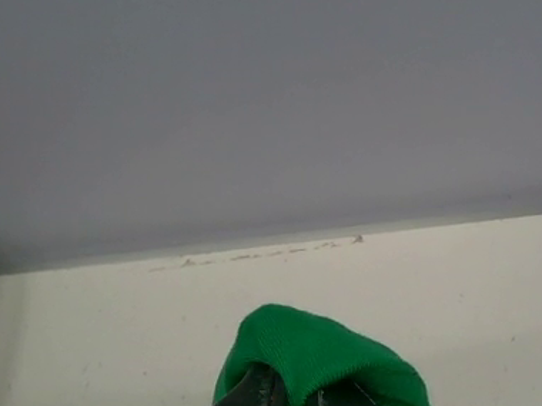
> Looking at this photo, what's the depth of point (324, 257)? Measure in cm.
74.5 centimeters
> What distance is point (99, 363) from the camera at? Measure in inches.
26.3 inches
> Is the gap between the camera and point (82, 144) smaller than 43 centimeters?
no
